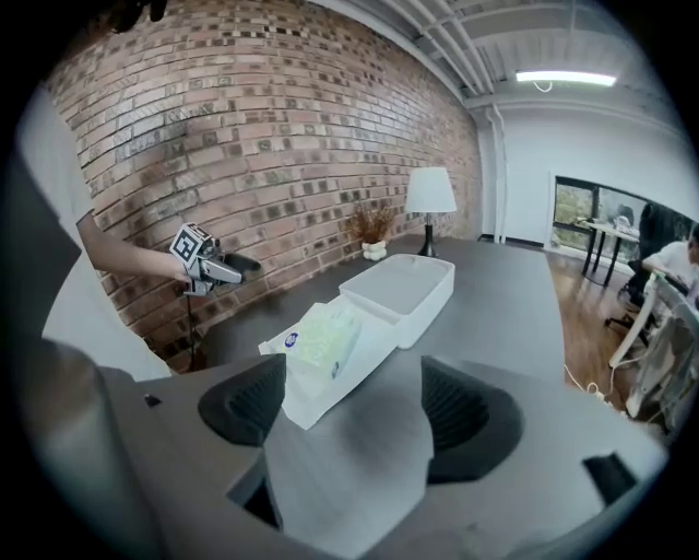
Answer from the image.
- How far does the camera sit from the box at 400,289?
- 351 millimeters
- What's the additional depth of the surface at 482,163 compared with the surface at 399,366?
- 1903 millimeters
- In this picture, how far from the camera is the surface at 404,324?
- 276 millimeters
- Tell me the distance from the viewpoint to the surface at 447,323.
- 334 millimeters
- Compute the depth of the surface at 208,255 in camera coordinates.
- 280 millimeters
